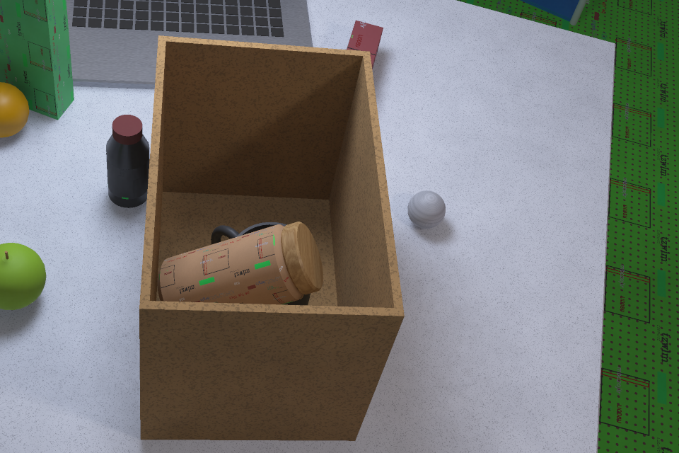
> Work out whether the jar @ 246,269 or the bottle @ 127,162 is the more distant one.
bottle
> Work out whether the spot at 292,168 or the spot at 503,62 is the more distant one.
spot at 503,62
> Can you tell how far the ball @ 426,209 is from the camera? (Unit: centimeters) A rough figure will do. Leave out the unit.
104
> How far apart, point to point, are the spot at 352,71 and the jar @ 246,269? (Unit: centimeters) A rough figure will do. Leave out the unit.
24
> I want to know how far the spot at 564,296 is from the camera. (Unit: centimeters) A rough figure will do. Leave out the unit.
105
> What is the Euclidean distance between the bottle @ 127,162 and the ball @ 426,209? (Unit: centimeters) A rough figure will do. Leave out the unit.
32
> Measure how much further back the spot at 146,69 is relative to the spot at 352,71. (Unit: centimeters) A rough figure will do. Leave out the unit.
22
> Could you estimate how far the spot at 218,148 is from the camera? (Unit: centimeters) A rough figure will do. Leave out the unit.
99
